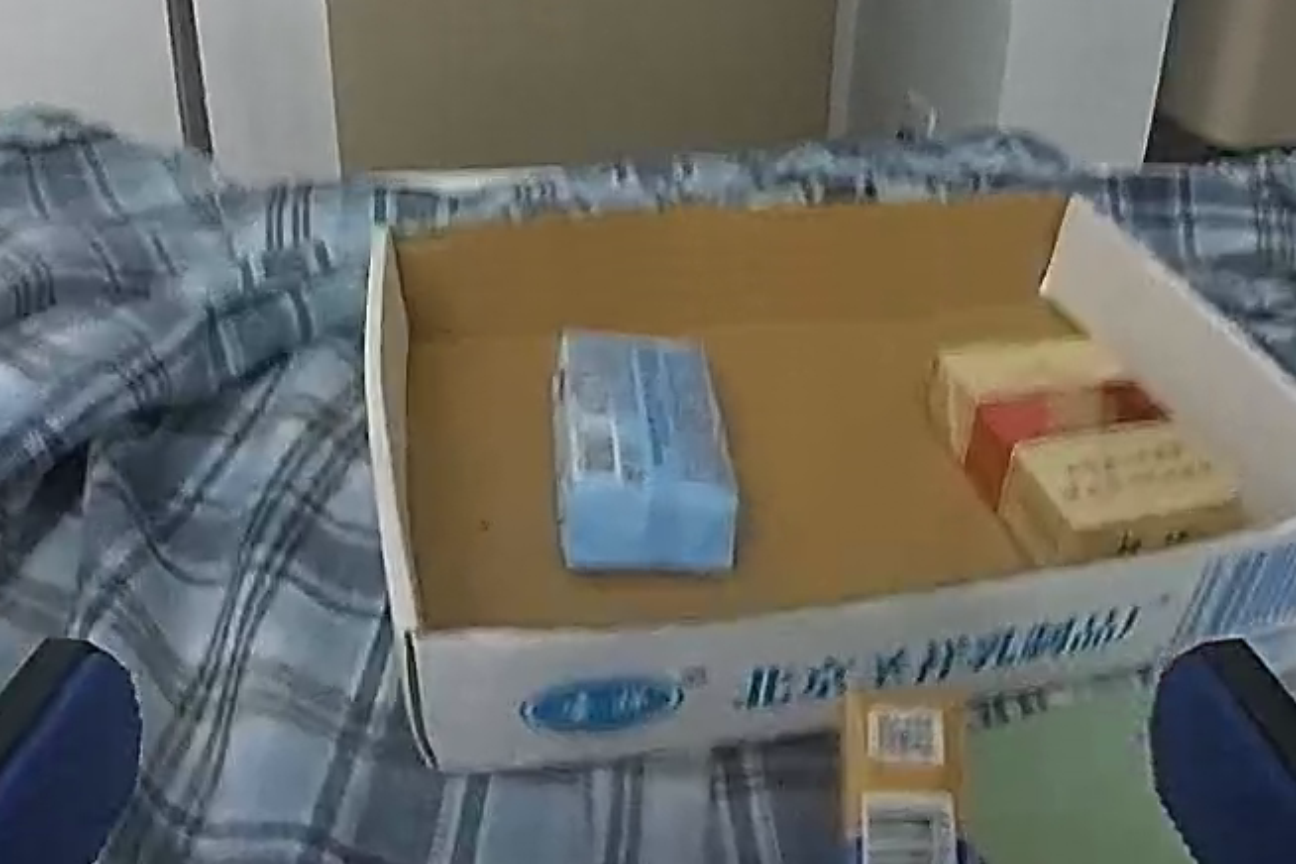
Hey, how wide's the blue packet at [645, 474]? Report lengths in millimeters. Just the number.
42
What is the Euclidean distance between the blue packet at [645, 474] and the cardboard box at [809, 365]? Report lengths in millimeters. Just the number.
107
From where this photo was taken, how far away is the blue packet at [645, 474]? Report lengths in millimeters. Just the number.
288
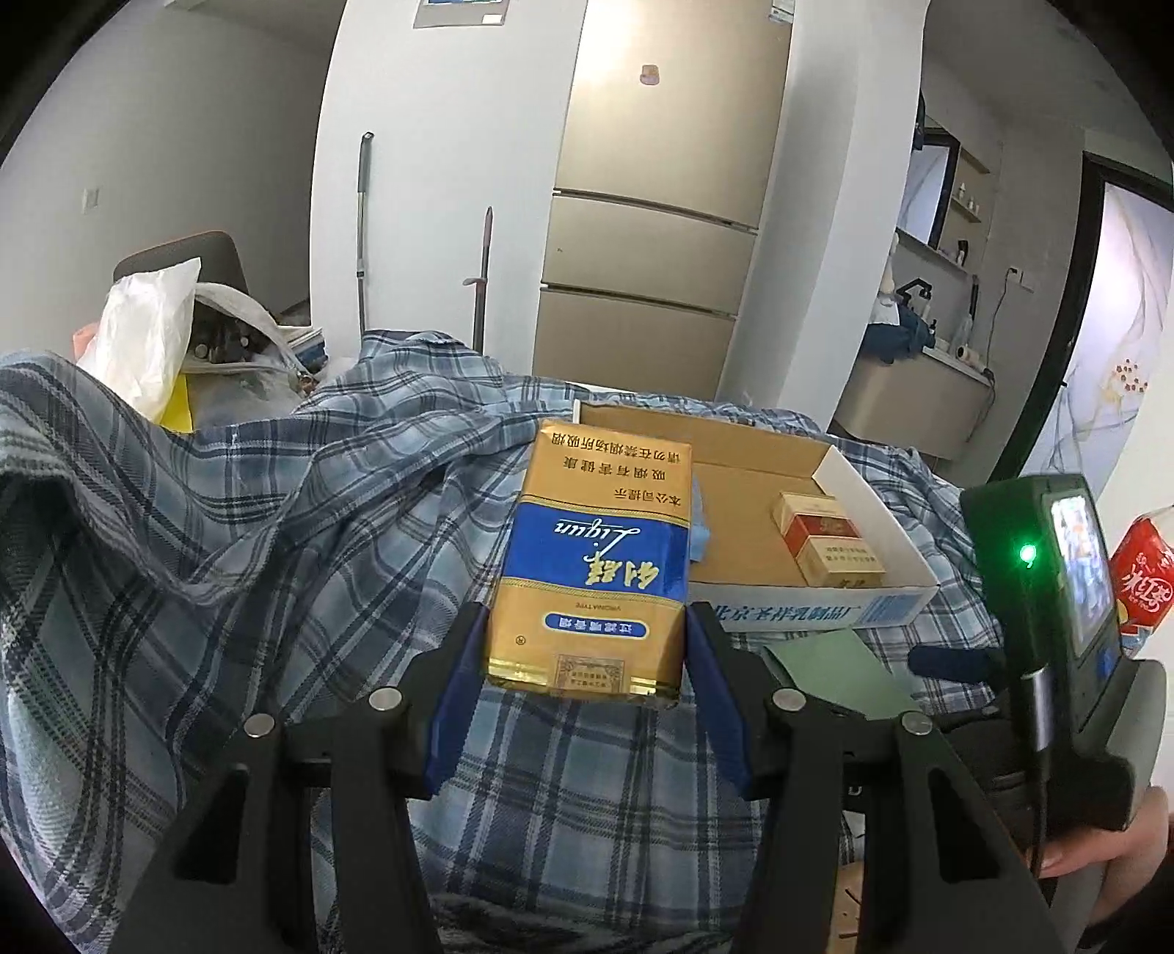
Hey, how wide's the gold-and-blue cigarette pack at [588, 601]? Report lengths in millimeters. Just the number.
49
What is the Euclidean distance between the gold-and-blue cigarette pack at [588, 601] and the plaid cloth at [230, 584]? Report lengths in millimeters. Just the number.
152
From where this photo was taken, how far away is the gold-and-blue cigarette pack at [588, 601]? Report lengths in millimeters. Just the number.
112
